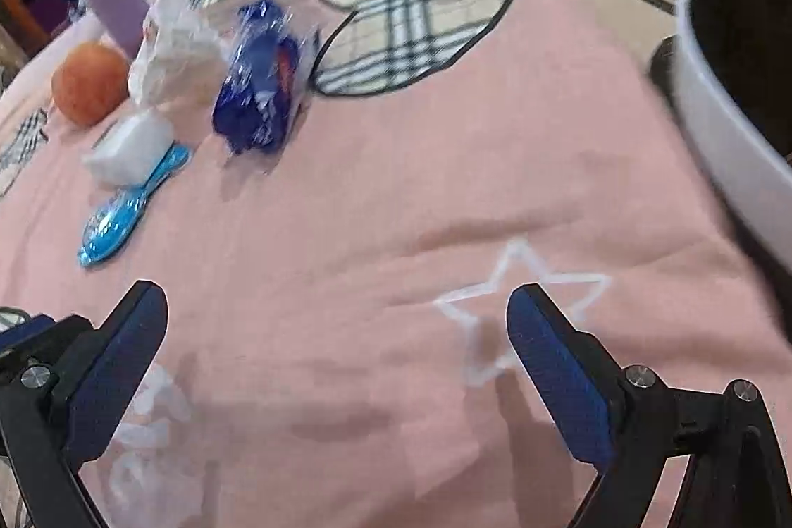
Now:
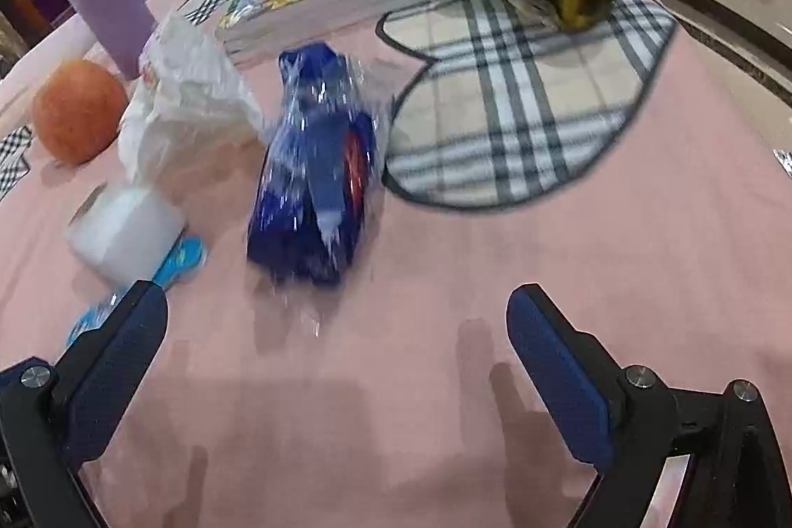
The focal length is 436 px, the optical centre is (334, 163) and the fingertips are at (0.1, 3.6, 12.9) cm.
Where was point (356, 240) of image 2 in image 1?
[287, 118]
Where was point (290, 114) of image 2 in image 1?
[243, 41]
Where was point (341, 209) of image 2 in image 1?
[274, 92]
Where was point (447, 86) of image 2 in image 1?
[362, 26]
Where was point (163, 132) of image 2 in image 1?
[160, 67]
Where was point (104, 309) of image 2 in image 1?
[115, 205]
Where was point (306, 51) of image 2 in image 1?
[257, 4]
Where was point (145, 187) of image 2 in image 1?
[147, 109]
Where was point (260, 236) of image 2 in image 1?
[220, 111]
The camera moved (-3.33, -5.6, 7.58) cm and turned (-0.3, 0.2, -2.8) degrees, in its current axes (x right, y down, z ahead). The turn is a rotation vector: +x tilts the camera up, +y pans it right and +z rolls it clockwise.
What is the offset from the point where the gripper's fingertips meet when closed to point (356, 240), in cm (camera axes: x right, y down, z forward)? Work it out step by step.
Match in image 1: (287, 118)
Lens distortion: small
Without the rotation = (287, 118) rotated by (0.3, -0.2, 2.8) degrees = (288, 113)
Shift in y = 113 - 240 = -127 px
Pixels from centre = 113 - 163 = -50 px
Depth = (focal length * move down - pixels from centre * move ahead) / shift = (436 * (-5.6) - (-50) * 7.58) / (-127) = (-2441.6 - (-379)) / (-127) = -2062.6 / (-127) = 16.2 cm
Right of the camera = (x - centre x) * depth / focal length = (356 - 334) * 16.2 / 436 = 0.8 cm
Down from the camera = (y - centre y) * depth / focal length = (240 - 163) * 16.2 / 436 = 2.9 cm
From the fingertips = (right, down, depth) - fingertips = (0.8, 2.9, 16.2) - (0.1, 3.6, 12.9) = (0.7, -0.7, 3.3) cm
Between the fingers? no
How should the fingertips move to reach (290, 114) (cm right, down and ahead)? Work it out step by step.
Match in image 1: (243, 41)
Lens distortion: too large to triangulate
Estimated depth: about 16.3 cm
Right of the camera = (x - centre x) * depth / focal length = (290 - 334) * 16.3 / 436 = -1.6 cm
Down from the camera = (y - centre y) * depth / focal length = (114 - 163) * 16.3 / 436 = -1.8 cm
From the fingertips = (right, down, depth) - fingertips = (-1.6, -1.8, 16.3) - (0.1, 3.6, 12.9) = (-1.7, -5.4, 3.4) cm
Between the fingers? no
